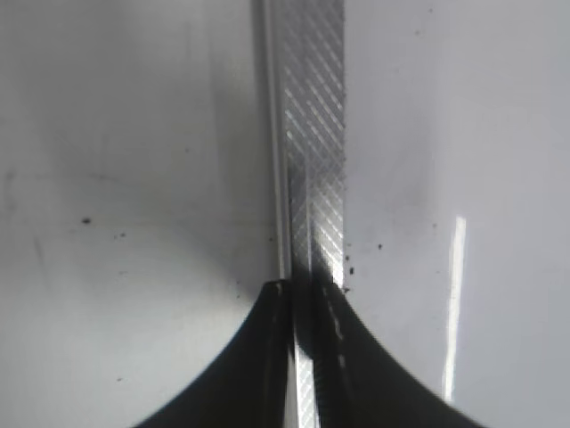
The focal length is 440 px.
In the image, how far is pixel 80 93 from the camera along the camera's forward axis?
0.097 meters

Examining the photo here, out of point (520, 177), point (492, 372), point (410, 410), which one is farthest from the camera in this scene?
point (492, 372)

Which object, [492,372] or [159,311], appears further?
[492,372]

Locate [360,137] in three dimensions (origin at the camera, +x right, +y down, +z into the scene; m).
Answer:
(0.019, -0.016, 0.111)

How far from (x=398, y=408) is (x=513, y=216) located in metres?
0.085

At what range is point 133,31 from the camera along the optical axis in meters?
0.095

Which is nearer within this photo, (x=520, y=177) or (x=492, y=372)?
(x=520, y=177)

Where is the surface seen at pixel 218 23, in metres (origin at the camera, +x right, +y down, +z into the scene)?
(-0.015, -0.039, 0.097)

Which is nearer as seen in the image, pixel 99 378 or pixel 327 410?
pixel 327 410

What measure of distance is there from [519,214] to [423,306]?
39 millimetres

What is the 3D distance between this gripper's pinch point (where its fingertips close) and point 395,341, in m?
0.036

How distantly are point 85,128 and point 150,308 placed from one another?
0.047 metres

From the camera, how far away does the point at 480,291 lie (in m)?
0.135

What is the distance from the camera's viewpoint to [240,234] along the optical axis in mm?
113

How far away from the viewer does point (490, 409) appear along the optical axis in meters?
0.152

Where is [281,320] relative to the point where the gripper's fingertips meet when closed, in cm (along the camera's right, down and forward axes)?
(-0.3, -0.6, -2.6)

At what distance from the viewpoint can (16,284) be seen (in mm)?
105

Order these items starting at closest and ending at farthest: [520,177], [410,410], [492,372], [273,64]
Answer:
[410,410], [273,64], [520,177], [492,372]

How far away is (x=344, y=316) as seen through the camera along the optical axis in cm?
9.6

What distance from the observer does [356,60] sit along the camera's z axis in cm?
10.5

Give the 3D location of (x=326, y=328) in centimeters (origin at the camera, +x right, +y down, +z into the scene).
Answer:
(0.9, 2.7, 9.1)

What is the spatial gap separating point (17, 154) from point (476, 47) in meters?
0.111

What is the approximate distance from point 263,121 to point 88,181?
43 mm

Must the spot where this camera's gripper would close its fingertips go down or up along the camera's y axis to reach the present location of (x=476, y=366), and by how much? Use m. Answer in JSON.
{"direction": "down", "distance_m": 0.023}

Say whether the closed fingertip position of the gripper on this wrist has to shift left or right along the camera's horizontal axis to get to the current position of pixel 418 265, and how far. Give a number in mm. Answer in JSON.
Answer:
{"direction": "right", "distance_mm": 36}

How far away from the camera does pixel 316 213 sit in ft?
0.354

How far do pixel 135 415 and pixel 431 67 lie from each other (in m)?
0.121
